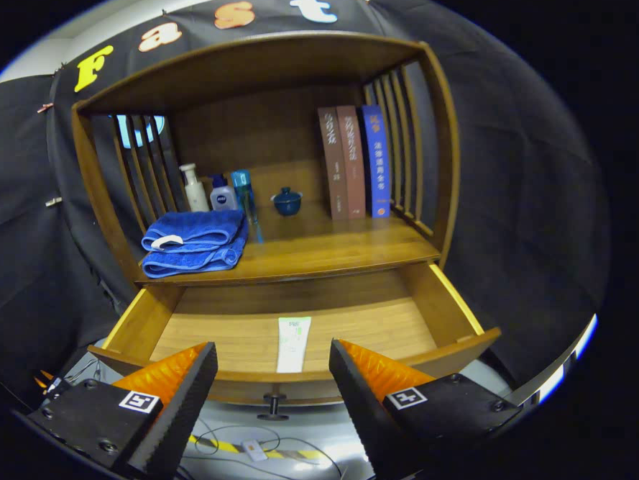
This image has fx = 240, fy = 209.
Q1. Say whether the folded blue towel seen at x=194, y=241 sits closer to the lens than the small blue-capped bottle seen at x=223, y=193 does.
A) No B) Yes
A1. B)

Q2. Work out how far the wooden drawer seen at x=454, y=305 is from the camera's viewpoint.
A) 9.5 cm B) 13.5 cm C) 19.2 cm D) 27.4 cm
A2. D)

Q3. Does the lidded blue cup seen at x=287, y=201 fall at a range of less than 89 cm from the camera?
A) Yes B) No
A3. A)

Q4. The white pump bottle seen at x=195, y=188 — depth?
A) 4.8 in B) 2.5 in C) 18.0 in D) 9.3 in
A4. C)

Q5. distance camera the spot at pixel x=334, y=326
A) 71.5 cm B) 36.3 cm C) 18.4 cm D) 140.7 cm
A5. B)

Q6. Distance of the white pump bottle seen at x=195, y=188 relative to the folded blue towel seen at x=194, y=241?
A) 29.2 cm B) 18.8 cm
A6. B)

